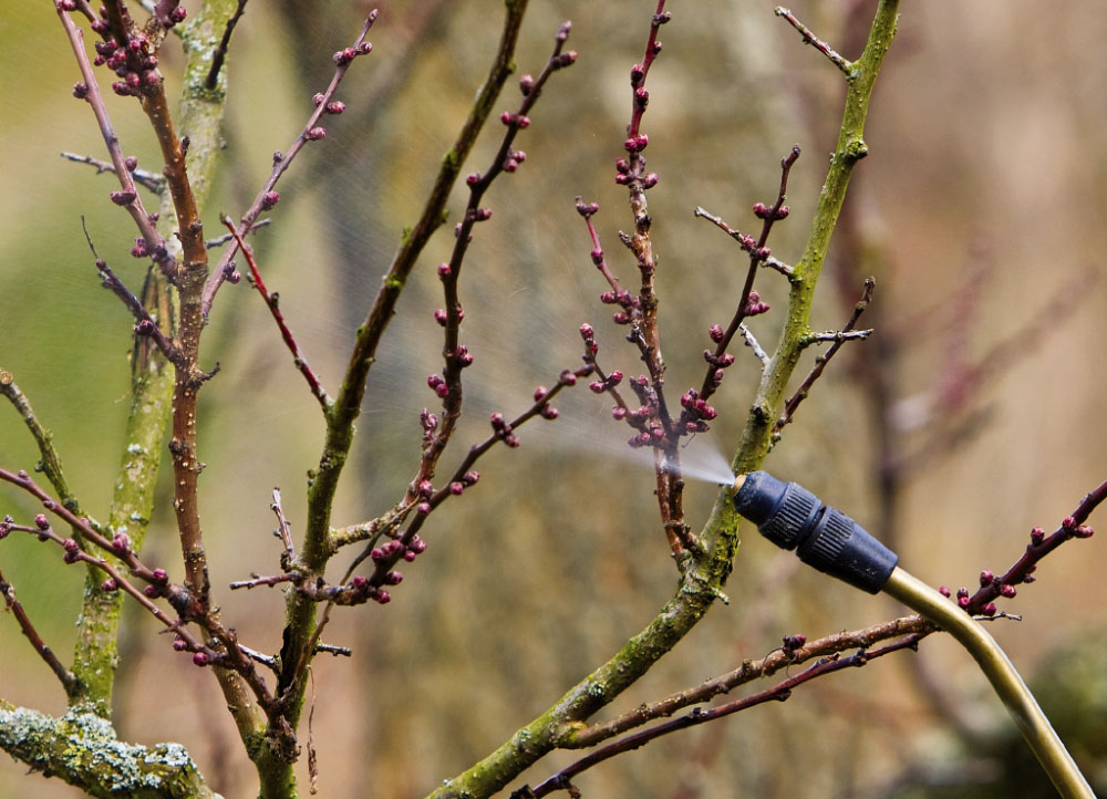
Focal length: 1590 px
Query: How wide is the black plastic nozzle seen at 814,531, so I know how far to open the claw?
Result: ~2.2cm.
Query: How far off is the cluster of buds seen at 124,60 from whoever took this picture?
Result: ~54.4cm.
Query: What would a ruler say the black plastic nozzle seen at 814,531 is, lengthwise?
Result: ~6.5cm.
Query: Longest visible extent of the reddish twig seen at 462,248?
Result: ~17.0cm.
